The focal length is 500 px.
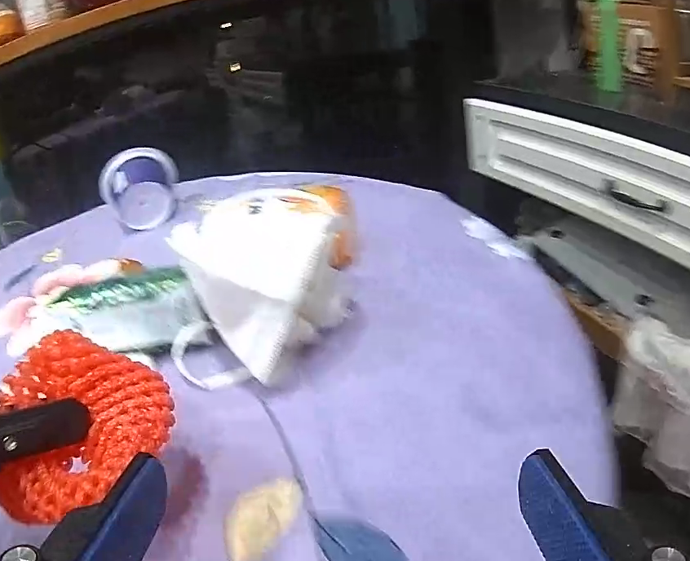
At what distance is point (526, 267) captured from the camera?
34.6 cm

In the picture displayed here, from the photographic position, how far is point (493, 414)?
0.235 meters

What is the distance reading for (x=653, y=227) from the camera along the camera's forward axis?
0.597 meters

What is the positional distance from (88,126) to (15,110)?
0.339 meters

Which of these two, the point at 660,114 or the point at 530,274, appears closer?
the point at 530,274

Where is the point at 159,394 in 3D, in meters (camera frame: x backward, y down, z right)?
(-0.197, 0.047, -0.078)

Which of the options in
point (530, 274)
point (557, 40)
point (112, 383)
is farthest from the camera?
point (557, 40)

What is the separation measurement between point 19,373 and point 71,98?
1.738 m

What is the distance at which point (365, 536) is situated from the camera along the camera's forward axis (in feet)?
0.612

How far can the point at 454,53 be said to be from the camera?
1334 mm

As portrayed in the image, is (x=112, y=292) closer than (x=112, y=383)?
No

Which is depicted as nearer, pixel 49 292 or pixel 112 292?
pixel 112 292

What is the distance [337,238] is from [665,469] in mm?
647

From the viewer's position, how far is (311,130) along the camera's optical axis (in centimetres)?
171.0

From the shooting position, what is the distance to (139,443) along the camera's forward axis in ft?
0.579

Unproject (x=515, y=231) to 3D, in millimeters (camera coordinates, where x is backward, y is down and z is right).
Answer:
(-1039, -108, 366)

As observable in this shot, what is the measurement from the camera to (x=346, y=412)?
25.2cm

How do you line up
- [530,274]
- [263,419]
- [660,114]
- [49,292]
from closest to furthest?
1. [263,419]
2. [530,274]
3. [49,292]
4. [660,114]

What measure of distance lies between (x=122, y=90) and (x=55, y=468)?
6.377ft

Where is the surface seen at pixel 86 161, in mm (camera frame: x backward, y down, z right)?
(-1569, -436, -903)

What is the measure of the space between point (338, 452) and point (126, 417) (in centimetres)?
10.2

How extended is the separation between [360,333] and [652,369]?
0.544 metres

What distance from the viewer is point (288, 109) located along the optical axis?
1.788 meters
